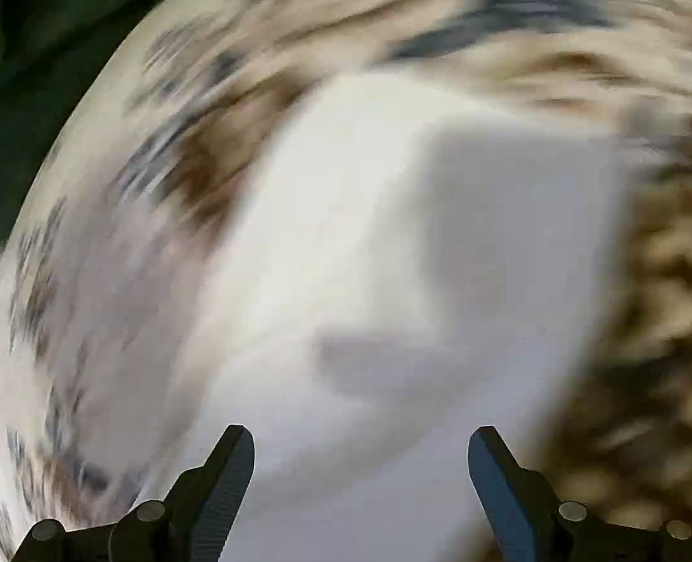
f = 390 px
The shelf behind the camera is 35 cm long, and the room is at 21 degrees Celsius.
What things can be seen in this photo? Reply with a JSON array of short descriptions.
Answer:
["smooth white item", "patterned surface in brown, cream and dark grey", "dark gripper fingers"]
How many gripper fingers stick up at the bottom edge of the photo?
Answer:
Two fingers
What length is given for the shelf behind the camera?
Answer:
35 cm
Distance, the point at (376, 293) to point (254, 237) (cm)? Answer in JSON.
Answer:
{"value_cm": 5.8}
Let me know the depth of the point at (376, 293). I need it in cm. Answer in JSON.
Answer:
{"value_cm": 13.0}
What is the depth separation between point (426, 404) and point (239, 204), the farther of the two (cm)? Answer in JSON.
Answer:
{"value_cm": 4.6}
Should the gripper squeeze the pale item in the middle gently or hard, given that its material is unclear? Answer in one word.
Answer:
Gently
